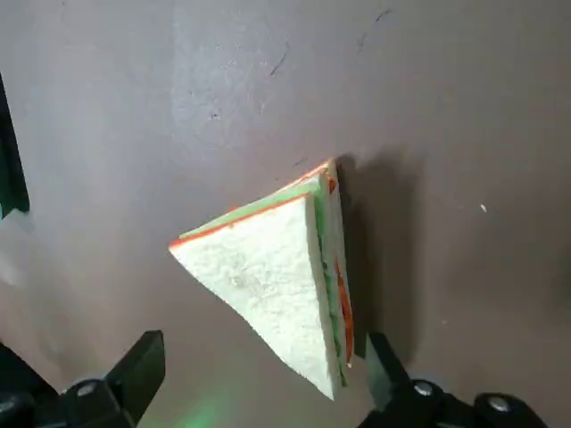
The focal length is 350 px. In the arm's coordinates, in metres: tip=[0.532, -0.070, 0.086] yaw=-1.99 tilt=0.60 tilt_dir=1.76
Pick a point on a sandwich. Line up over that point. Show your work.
Sandwich: pixel (268, 277)
Going straight down, the gripper lands at: (306, 289)
Offset right in the image ≈ -0.023 m
Offset up in the image ≈ 0.001 m
Image right, in the arm's axes = (cos(yaw), sin(yaw)) = (cos(-1.99), sin(-1.99)) = (-0.407, -0.913)
Image up, in the arm's axes = (-sin(yaw), cos(yaw)) = (0.913, -0.407)
Move = offset right × image right + offset up × image up = -0.023 × (-0.407, -0.913) + 0.001 × (0.913, -0.407) = (0.010, 0.021) m
Target = tip + move = (0.532, -0.070) + (0.010, 0.021) = (0.542, -0.049) m
Length of the move = √(0.010² + 0.021²) = 0.023 m
Lined up before moving (within 0.02 m)? 0.023 ≥ 0.02, so no
